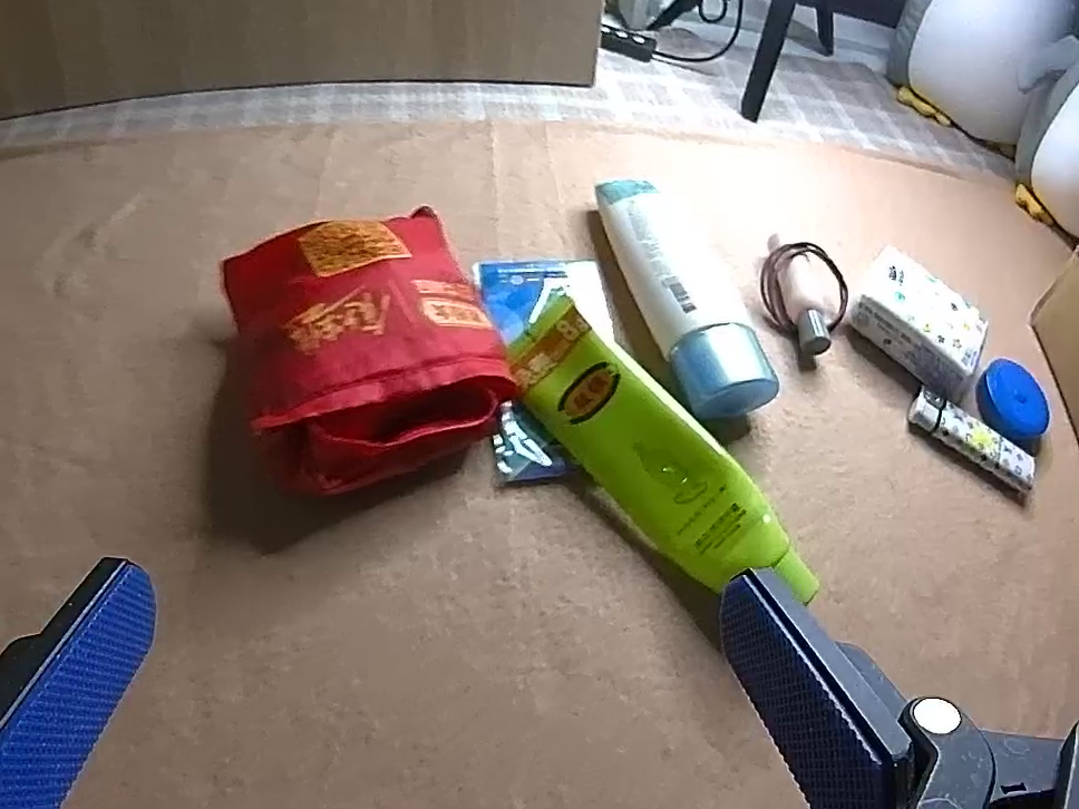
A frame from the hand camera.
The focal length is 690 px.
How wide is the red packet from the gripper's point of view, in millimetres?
97mm
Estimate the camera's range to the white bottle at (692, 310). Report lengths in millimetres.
281mm
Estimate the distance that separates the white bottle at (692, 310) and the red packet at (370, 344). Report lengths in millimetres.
138mm
